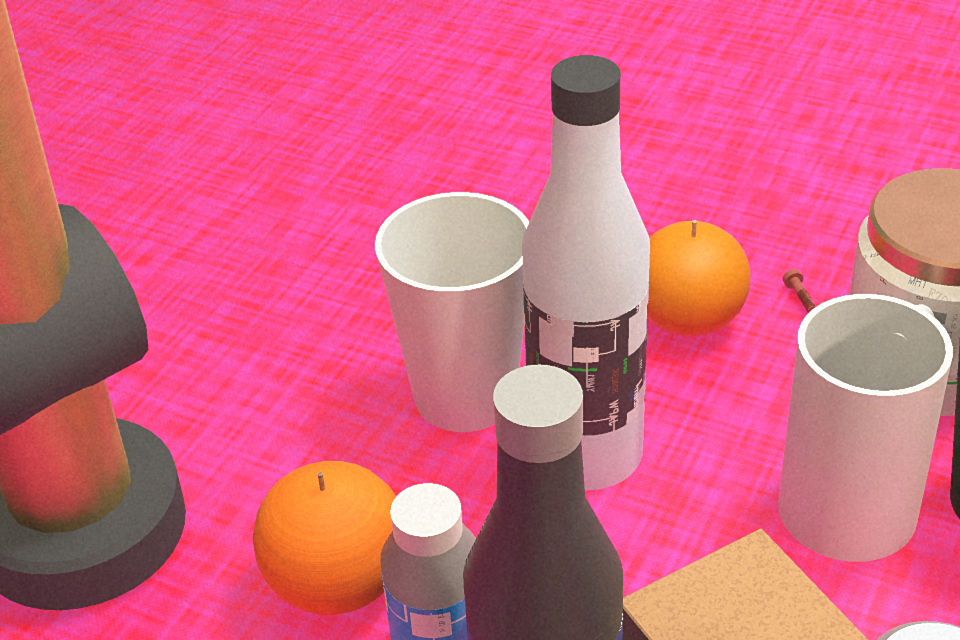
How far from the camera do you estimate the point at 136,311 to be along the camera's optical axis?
690mm

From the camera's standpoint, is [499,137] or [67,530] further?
[499,137]

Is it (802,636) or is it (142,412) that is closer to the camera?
(802,636)

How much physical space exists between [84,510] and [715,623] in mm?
307

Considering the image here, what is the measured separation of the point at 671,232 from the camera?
0.860 meters

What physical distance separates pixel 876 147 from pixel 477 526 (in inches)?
16.02

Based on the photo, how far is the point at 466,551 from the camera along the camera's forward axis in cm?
67.1

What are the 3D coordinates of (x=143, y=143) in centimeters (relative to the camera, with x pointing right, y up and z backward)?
(-22.7, 11.9, -105.3)

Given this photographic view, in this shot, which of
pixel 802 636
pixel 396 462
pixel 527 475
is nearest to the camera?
pixel 527 475

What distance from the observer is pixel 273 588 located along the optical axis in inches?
28.52

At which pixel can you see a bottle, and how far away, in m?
[541,524], 0.541 m

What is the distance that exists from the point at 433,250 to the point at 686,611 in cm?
27.0

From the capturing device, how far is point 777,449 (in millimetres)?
814

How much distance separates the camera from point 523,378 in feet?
1.732

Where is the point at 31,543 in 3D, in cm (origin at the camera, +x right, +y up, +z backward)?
(-21.4, -10.6, -74.2)

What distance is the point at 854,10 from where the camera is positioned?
3.743 feet

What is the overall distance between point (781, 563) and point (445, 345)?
0.214 m

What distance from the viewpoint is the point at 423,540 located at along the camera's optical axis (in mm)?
653
